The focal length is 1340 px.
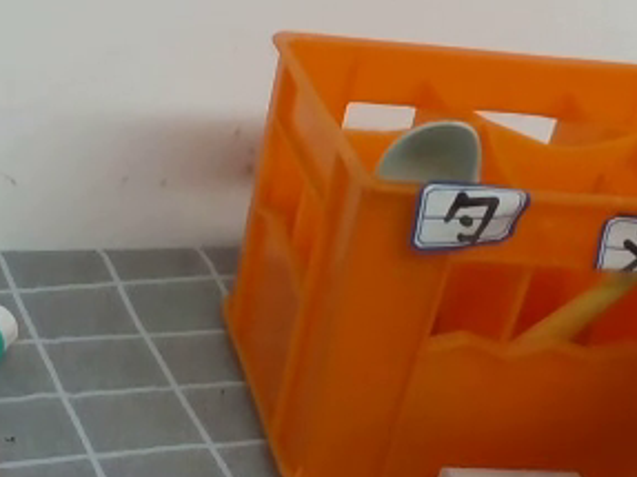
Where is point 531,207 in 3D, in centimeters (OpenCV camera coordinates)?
(7.0, -1.0, 46.1)

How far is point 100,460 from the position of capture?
50.7cm

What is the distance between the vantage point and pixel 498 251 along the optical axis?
467mm

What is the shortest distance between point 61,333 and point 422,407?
0.175 meters

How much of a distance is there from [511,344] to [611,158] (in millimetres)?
102

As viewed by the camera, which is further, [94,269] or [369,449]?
[94,269]

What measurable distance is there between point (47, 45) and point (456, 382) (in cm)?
24.6

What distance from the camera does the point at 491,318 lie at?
48.7cm

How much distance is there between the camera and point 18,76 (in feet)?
1.986

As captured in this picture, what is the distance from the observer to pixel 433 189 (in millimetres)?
446

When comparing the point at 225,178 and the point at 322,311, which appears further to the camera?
the point at 225,178

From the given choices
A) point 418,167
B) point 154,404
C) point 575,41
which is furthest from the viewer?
point 575,41

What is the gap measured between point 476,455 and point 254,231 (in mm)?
138

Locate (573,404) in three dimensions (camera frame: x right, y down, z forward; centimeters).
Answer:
(9.4, 6.3, 51.1)

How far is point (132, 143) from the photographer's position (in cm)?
64.2

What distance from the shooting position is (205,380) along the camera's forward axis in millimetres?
569

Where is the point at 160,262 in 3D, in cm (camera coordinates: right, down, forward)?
(-7.7, 1.1, 65.6)

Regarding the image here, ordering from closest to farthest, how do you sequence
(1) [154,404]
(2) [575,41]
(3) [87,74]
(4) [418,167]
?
(4) [418,167], (1) [154,404], (3) [87,74], (2) [575,41]

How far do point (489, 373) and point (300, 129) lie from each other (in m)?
0.119

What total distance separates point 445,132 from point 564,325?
3.58 inches

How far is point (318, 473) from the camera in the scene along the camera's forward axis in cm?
50.8

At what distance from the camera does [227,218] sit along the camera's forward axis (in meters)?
0.683

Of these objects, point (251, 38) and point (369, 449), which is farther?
point (251, 38)
